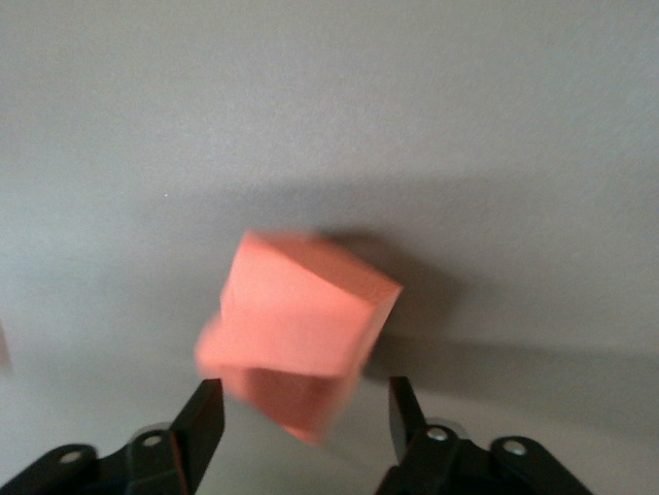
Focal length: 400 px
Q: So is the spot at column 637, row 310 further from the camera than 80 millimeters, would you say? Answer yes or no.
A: Yes.
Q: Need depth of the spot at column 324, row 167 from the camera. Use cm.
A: About 19.7 centimeters.
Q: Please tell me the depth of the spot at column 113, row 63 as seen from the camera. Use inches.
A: About 8.8 inches.
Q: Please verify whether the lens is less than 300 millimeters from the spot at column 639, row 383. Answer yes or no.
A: Yes.
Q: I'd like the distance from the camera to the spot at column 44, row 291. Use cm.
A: About 28.6 centimeters.
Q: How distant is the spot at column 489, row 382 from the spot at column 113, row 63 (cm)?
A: About 26.2 centimeters.
